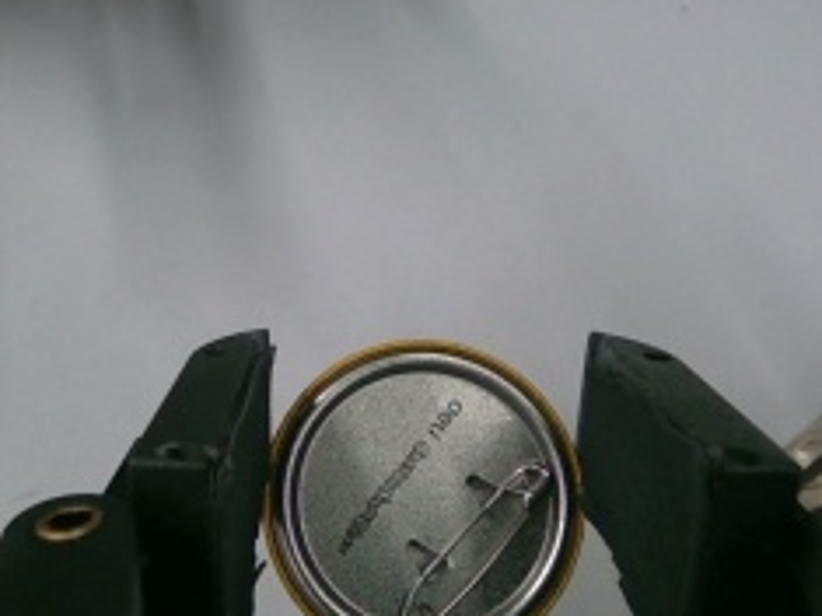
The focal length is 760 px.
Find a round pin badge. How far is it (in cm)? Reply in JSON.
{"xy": [424, 516], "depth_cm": 8.5}
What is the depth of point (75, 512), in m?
0.07
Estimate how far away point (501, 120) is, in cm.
23.9
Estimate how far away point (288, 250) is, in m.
0.22
